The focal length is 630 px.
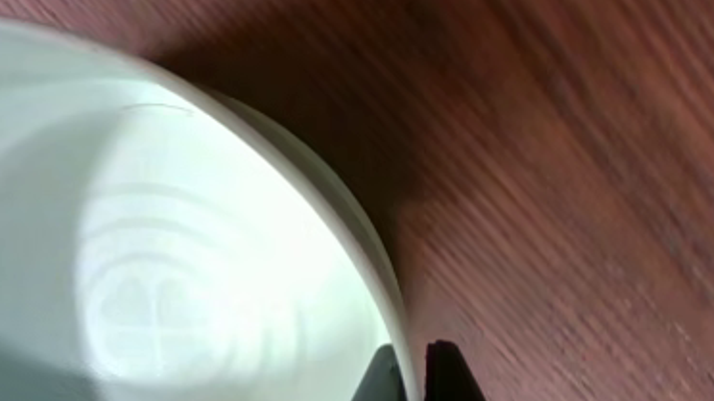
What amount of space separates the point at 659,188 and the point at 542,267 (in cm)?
2.7

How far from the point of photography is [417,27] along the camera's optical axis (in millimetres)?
110

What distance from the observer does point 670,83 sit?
0.10 m

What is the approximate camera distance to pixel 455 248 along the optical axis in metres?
0.12

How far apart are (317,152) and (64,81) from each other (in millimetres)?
47

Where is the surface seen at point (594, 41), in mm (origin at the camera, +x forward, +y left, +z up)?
(105, -42, 28)

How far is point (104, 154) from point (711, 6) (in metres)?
0.12

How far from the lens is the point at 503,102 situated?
11.1 cm

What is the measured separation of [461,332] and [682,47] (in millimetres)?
68

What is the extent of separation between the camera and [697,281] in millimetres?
114

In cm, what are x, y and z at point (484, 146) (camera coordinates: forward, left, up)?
(11.4, -2.4, 1.0)

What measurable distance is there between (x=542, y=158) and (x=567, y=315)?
32 mm

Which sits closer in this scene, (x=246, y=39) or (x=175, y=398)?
(x=246, y=39)

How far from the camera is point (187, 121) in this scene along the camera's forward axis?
0.389 ft

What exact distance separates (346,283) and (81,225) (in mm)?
55

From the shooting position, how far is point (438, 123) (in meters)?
0.11

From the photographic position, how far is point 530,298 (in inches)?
4.77

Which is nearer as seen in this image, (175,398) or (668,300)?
(668,300)

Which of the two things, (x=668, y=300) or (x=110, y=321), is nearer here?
(x=668, y=300)

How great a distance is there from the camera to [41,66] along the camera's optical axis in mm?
115

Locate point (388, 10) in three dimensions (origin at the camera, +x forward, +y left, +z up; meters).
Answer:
(0.110, -0.006, 0.034)
